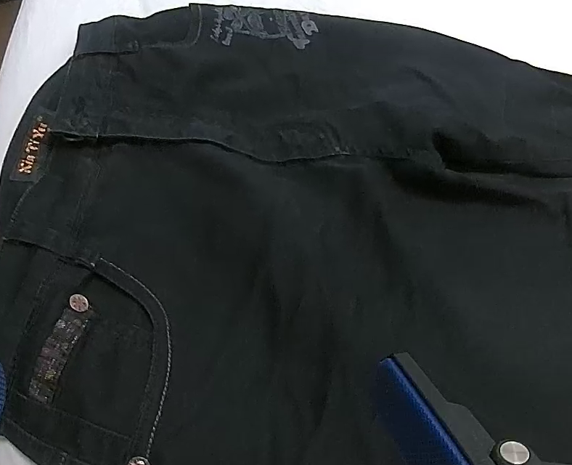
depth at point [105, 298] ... 8.4 inches
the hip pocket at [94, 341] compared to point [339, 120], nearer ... the hip pocket at [94, 341]
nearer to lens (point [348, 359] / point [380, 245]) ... point [348, 359]
